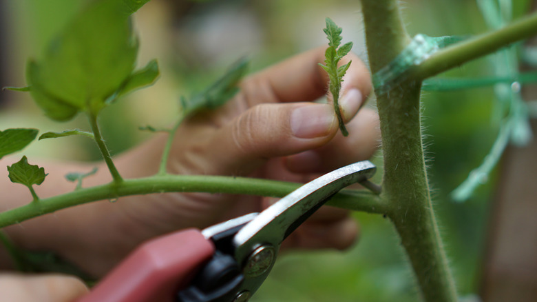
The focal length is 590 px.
Real size comparison: the young leaf at (x=334, y=69) versus the shears pivot screw at (x=259, y=260). Which is bigger? Tell me briefly. Larger one: the young leaf.
How much is the width of the young leaf at (x=334, y=69)? Tell me briefly. I'd estimate 0.4 in.
Let's figure out how wide the green plant stalk at (x=104, y=149) is. Tell me briefly. It's about 0.1 in across.
Range to the young leaf at (x=334, y=69)? Tell me briefly. About 7.7 in.
